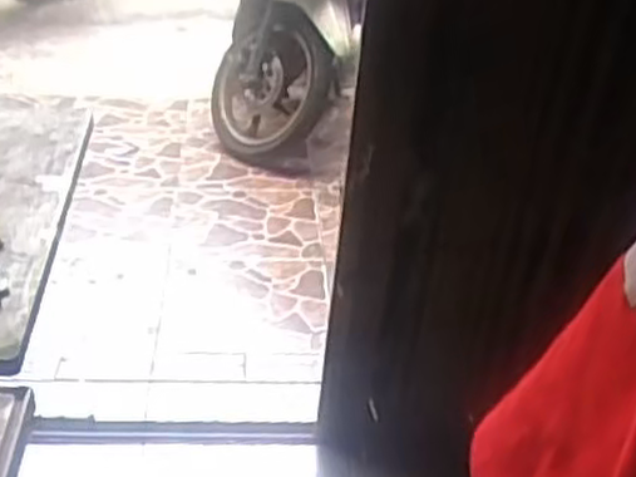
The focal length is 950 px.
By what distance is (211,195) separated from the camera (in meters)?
2.831

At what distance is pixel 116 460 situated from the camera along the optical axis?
5.891ft

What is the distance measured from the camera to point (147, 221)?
8.642ft

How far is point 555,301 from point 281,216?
106.3cm

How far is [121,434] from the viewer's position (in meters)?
1.842

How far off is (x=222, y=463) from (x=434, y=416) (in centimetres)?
43.1

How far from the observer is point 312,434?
1.907m

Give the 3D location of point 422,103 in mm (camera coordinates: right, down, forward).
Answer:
(154, -200, 1433)

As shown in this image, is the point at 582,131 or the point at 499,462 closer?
the point at 499,462

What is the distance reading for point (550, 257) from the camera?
175.4 centimetres

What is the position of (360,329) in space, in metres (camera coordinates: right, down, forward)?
(0.077, 0.165, 1.737)

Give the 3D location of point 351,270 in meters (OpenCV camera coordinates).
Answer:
(0.057, 0.055, 1.632)

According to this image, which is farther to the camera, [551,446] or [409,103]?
[409,103]

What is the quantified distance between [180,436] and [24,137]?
104.7 cm

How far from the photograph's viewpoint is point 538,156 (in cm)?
158.3

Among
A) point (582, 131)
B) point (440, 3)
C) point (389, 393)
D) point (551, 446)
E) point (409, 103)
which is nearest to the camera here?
point (551, 446)

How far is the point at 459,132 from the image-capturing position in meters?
1.496

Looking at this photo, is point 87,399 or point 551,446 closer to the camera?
point 551,446

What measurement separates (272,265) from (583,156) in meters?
1.053

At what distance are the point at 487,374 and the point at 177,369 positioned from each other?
64.9 centimetres

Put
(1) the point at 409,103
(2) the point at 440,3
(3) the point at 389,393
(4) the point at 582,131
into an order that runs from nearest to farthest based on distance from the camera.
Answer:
(2) the point at 440,3, (1) the point at 409,103, (4) the point at 582,131, (3) the point at 389,393

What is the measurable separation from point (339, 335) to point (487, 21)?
25.02 inches

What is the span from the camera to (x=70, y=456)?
5.851 feet
